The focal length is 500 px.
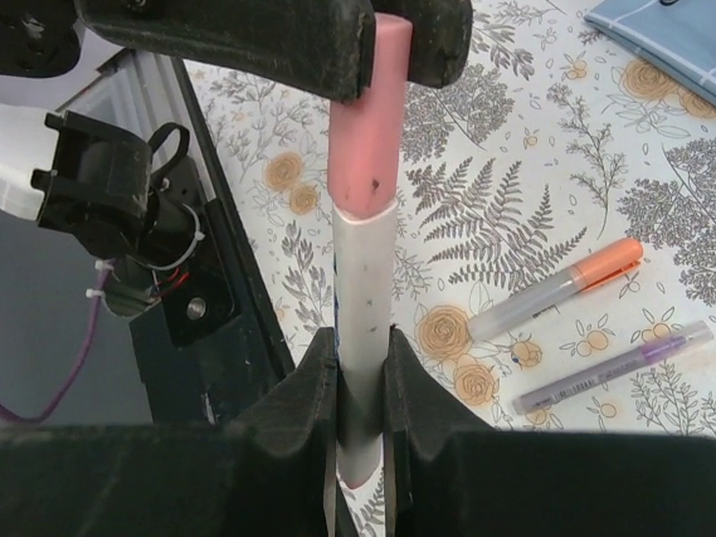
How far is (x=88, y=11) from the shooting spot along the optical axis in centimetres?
10.6

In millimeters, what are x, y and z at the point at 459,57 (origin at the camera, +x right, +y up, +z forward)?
(15, 32, 75)

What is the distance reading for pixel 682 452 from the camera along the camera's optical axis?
3.3 cm

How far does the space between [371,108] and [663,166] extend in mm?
323

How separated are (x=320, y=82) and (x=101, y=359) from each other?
1.556 feet

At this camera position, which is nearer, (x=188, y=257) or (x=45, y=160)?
(x=45, y=160)

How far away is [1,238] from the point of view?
1.968ft

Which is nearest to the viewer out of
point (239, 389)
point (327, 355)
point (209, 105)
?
point (327, 355)

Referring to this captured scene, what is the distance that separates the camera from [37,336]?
1.686ft

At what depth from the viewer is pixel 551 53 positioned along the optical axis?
389mm

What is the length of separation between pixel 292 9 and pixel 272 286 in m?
0.354

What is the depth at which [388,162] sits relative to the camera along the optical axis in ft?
0.281

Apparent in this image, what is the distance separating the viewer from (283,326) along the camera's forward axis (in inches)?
15.73

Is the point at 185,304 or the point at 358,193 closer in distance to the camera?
the point at 358,193

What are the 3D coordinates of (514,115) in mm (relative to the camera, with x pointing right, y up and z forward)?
(122, 120, 383)

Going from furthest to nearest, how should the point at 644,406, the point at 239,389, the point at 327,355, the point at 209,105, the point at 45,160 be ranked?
the point at 209,105 → the point at 239,389 → the point at 45,160 → the point at 644,406 → the point at 327,355

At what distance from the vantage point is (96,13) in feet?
0.349

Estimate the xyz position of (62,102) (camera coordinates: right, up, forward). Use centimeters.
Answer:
(-38.0, 21.3, 64.0)

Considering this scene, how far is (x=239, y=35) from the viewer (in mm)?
87

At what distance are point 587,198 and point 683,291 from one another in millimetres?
86

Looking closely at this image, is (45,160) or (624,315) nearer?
(624,315)

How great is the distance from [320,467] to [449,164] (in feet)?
1.130

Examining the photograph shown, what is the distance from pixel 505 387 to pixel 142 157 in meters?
0.309
